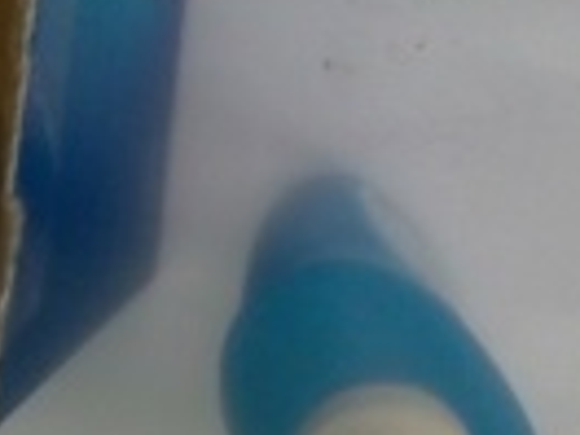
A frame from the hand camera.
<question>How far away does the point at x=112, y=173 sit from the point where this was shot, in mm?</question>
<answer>245</answer>
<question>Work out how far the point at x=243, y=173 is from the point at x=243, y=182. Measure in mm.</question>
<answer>3</answer>
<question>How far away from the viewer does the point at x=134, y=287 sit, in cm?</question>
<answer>30.4</answer>
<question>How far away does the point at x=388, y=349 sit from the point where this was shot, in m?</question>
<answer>0.169</answer>
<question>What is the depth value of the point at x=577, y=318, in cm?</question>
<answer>34.0</answer>
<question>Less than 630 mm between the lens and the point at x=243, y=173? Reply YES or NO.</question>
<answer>YES</answer>
